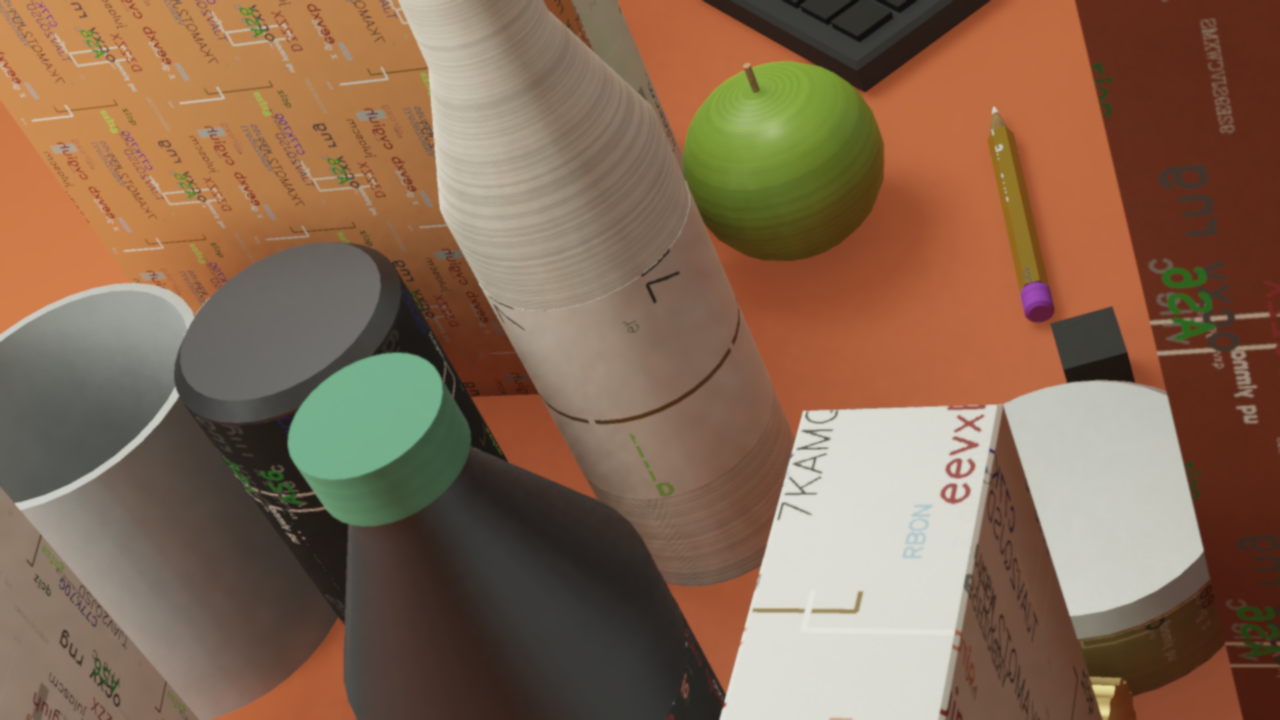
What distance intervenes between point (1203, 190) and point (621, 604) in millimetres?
150

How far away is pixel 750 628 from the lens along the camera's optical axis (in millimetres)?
320

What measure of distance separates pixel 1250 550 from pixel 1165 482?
17.6cm

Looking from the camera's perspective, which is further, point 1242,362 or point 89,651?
point 89,651

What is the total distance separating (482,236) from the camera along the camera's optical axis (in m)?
0.48

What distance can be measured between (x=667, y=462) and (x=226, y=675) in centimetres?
15.7

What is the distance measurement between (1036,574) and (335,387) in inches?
5.16

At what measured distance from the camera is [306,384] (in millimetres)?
498

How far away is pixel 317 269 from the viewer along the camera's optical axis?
0.53 metres

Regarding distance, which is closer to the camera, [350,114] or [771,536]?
[771,536]

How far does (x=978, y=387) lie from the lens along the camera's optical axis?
58.7 cm

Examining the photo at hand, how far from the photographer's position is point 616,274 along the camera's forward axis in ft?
1.60

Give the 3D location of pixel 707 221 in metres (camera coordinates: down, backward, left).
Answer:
(-0.045, -0.637, -0.022)

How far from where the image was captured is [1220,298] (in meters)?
0.28

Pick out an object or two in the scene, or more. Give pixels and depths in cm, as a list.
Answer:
- block [1092,347]: 55.3 cm

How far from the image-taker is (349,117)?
0.58 metres

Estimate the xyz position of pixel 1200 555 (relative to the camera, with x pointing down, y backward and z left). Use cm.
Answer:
(4.7, -47.6, -13.5)

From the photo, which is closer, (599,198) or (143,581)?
(599,198)
